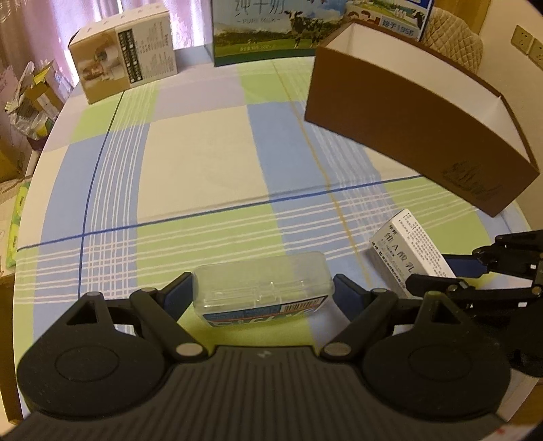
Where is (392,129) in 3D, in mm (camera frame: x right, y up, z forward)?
(162, 111, 279)

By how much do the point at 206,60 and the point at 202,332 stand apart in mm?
483

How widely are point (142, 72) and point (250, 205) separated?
338 mm

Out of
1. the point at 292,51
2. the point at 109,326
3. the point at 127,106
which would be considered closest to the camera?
the point at 109,326

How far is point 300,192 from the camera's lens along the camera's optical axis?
0.280 meters

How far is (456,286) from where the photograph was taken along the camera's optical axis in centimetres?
12.8

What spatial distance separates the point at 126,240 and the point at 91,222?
0.059 m

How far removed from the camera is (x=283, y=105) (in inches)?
14.20

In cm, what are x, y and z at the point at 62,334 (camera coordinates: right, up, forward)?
(-6.2, -3.6, 5.2)

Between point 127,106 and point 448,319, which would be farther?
point 127,106

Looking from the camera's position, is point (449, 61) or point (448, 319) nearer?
point (448, 319)

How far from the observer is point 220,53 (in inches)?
15.65

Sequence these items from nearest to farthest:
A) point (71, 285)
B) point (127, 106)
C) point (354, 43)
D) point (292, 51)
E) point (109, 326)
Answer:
1. point (109, 326)
2. point (71, 285)
3. point (127, 106)
4. point (354, 43)
5. point (292, 51)

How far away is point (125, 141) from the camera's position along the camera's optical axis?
1.017 ft

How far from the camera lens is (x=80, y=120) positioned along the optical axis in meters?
0.336

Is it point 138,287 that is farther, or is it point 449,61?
point 449,61

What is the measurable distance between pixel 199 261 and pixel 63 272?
16.4 centimetres

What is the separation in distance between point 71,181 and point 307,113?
34.4 cm

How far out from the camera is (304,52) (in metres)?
0.454

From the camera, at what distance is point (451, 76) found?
1.109 feet

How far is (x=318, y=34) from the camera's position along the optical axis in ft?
1.378

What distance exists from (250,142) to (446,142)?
25.4cm

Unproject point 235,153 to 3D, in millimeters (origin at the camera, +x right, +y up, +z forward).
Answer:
(-37, 77, 304)
